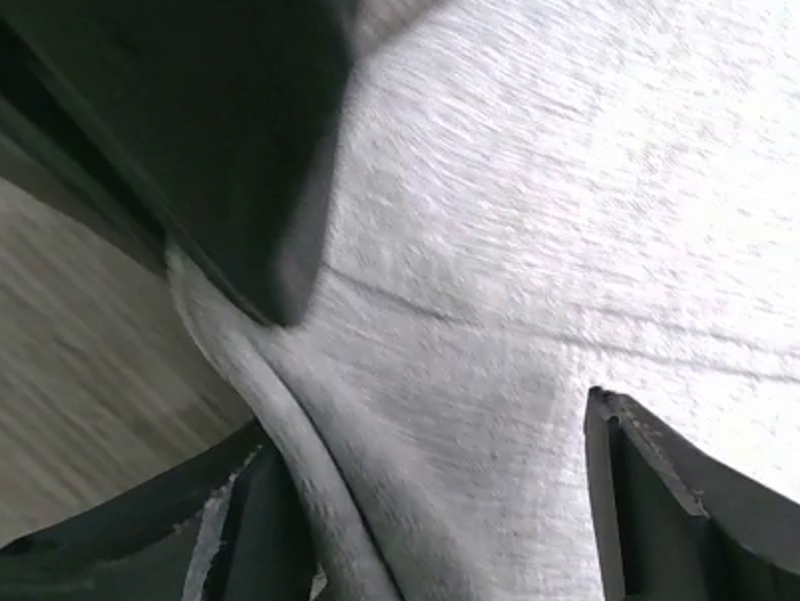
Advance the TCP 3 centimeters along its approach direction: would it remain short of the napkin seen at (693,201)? yes
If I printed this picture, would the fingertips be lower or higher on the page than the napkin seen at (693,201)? lower
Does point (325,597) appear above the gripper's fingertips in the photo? no
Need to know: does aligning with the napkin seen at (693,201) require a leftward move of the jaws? no
